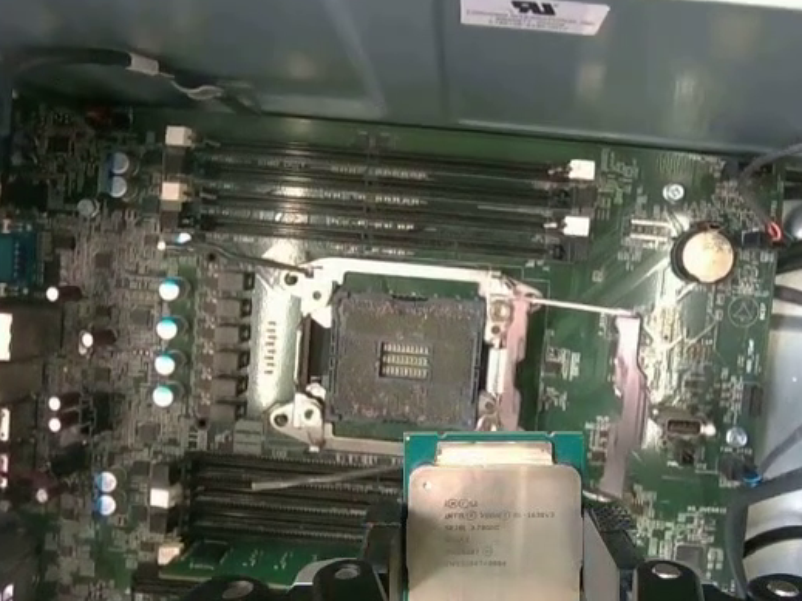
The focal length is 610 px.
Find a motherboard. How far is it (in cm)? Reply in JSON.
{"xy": [285, 297], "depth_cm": 24.3}
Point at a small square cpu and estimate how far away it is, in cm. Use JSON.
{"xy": [495, 499], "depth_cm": 14.6}
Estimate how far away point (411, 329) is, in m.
0.241
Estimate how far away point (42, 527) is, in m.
0.248
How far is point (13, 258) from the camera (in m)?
0.235
